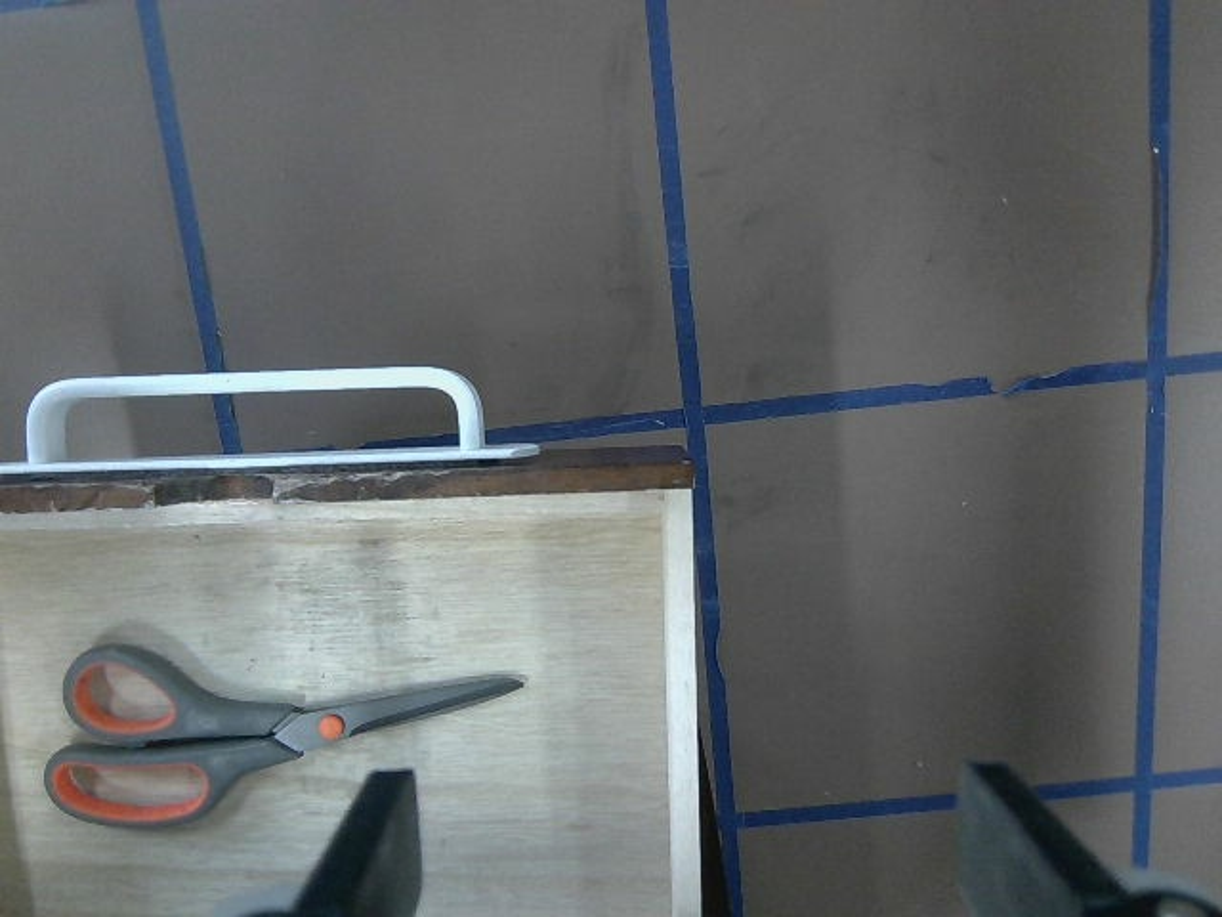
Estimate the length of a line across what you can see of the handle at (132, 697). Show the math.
True span ≈ 7.2 cm
Endpoints: (68, 673), (238, 737)
Apparent span = √((238 - 68)² + (737 - 673)²) = 182 px
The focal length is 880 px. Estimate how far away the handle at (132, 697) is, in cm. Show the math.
Depth = focal length × true span / apparent span = 880 × 7.2 / 182 = 34.8 cm
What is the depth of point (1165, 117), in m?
0.427
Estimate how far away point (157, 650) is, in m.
0.360
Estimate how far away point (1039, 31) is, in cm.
42.0
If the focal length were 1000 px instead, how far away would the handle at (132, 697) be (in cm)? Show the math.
Depth = focal length × true span / apparent span = 1000 × 7.2 / 182 = 39.6 cm
